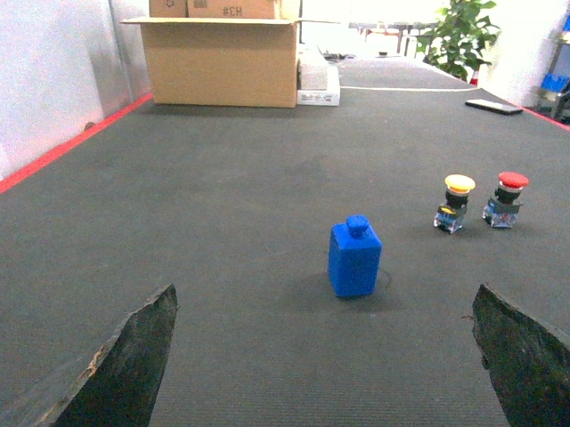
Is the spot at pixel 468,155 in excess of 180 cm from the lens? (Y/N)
N
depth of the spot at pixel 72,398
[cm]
Roughly 6.2 cm from the viewpoint.
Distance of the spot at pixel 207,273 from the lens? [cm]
44.7 cm, roughly.
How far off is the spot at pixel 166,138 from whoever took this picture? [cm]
88.7 cm.
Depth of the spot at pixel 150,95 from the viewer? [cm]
The camera is 128.2 cm from the spot at pixel 150,95.
